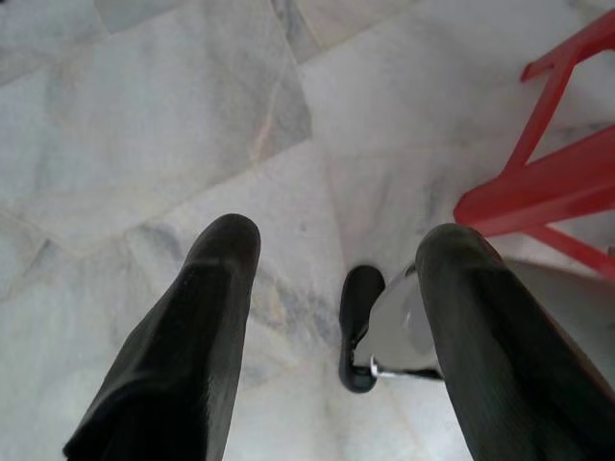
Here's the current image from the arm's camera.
What's the camera depth reading for the spot at (103,205)? A rough figure will do. about 26 inches
What is the depth value of the floor seen at (145,126)? A rough figure will do. about 27 inches
So how far away from us is the spot at (135,291) in this picture? A rough figure will do. about 26 inches
depth of the spot at (273,260)
A rough figure will do. about 26 inches
Please tell me the depth of the spot at (217,129) as seen from the camera. A rough figure will do. about 27 inches
Give the depth of the spot at (150,207) relative to the camera. A rough figure will do. about 26 inches
